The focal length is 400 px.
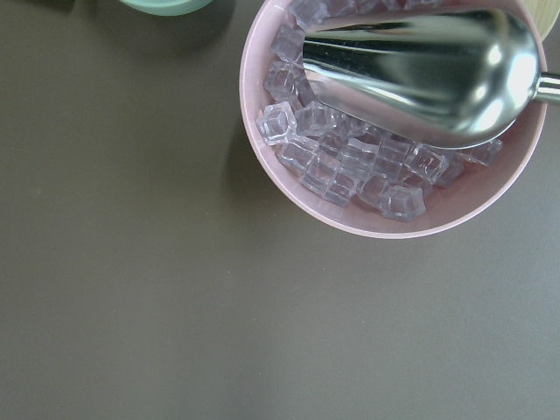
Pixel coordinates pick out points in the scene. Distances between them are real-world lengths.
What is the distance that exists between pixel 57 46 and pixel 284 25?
0.725ft

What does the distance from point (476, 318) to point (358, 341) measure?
4.16 inches

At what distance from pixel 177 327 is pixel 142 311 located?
3.5 cm

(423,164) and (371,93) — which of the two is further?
(423,164)

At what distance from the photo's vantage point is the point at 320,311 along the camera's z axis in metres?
0.359

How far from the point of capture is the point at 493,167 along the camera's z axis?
10.93 inches

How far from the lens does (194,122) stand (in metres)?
0.364

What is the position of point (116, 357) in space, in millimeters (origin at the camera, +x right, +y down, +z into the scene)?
(-148, 134, 364)

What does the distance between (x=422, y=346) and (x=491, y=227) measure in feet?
0.398

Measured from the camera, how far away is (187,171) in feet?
1.192

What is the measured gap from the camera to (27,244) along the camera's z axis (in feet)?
1.203

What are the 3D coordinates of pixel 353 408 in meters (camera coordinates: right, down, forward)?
(0.064, 0.177, 0.358)

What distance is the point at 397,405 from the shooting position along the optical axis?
357 mm

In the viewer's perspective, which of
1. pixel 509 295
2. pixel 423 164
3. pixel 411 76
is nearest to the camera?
pixel 411 76

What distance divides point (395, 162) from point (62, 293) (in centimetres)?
31.2

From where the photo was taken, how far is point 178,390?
1.190 ft

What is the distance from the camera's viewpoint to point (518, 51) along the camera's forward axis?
0.227 m

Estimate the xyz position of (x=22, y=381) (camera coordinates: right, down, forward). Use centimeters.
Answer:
(-23.5, 15.8, 36.6)

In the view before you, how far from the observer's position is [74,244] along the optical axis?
0.366m

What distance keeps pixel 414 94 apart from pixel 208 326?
256 millimetres

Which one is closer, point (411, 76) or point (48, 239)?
point (411, 76)

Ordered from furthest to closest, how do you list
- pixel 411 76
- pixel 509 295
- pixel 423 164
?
pixel 509 295
pixel 423 164
pixel 411 76
